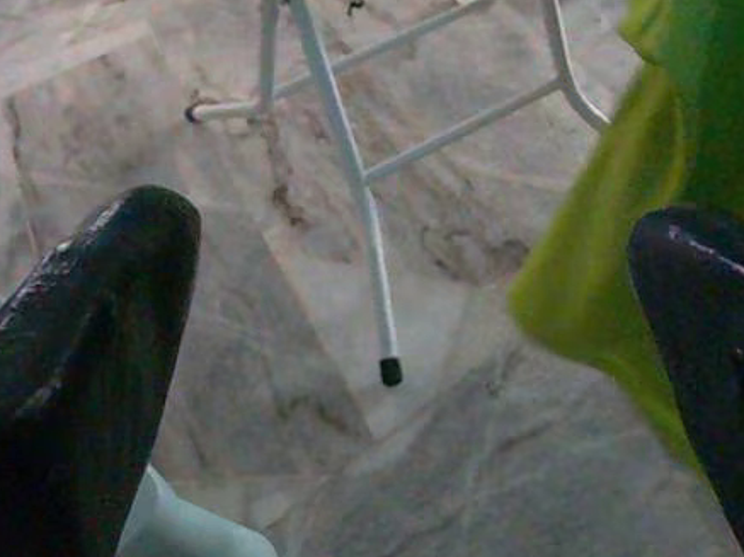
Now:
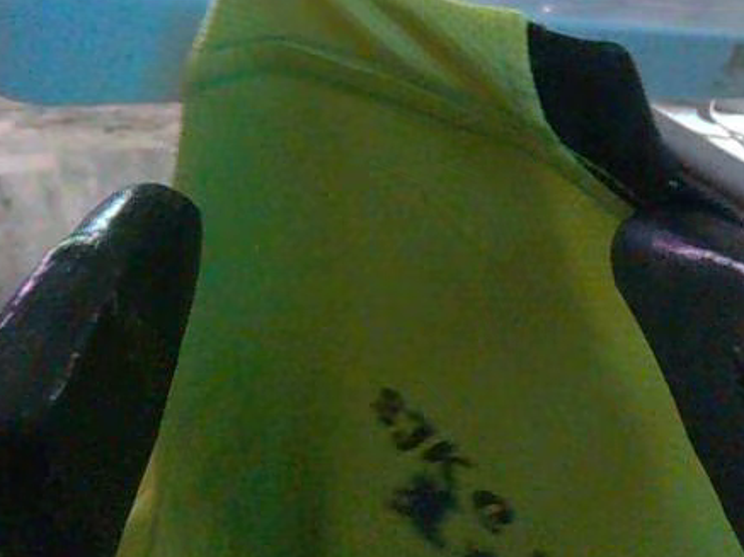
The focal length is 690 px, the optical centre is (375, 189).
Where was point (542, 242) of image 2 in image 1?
out of view
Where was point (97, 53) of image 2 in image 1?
out of view
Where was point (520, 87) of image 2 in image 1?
out of view
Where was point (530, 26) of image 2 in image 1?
out of view
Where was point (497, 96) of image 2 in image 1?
out of view
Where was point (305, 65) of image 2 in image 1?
out of view
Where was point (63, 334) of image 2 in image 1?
on the gripper
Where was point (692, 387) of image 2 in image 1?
on the gripper
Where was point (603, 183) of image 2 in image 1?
out of view
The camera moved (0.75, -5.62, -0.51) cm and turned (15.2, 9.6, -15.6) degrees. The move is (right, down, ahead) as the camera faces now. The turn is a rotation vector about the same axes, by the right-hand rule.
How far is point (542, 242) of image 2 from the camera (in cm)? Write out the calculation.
Match in image 1: out of view, so can't triangulate
Depth: about 11.1 cm
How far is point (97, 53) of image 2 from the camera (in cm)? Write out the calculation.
Match in image 1: out of view, so can't triangulate
Depth: about 25.9 cm
